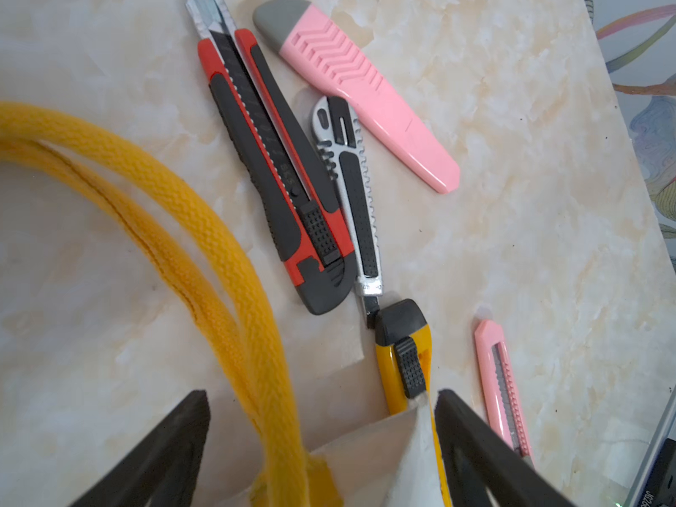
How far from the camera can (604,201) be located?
0.31 m

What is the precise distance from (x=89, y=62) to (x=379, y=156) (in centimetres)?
15.4

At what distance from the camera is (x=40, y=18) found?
0.365 feet

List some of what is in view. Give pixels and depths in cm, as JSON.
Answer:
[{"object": "yellow art knife", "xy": [404, 351], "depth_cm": 16.9}, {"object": "silver knife", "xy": [352, 188], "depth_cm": 16.1}, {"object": "red-and-black knife", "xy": [273, 175], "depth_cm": 14.1}, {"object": "pink knife", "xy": [361, 87], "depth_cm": 16.6}]

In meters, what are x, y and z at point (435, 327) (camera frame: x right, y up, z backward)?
(0.069, -0.049, -0.208)

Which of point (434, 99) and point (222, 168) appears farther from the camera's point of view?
point (434, 99)

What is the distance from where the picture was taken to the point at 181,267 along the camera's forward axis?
0.427 feet

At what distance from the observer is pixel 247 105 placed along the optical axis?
0.458 feet

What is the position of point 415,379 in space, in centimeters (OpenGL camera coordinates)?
(4.5, -6.9, -17.0)

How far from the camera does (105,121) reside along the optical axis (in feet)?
0.40

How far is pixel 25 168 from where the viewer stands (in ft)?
0.36

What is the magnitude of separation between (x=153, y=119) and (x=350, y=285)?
12.5cm

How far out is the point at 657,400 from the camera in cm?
35.5

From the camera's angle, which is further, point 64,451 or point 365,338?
point 365,338

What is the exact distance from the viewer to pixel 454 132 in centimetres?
21.7

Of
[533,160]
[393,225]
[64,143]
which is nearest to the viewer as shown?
[64,143]

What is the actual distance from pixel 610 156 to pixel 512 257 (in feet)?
0.62

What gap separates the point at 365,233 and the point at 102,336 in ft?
0.45
